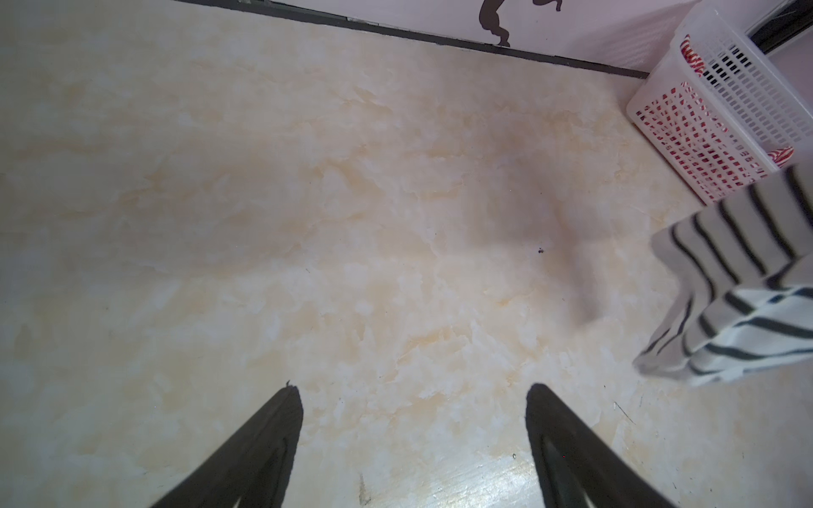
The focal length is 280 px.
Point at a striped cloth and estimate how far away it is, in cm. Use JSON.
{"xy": [735, 327], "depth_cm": 19.3}
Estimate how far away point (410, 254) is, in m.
0.298
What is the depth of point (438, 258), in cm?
30.7
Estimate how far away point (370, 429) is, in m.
0.241
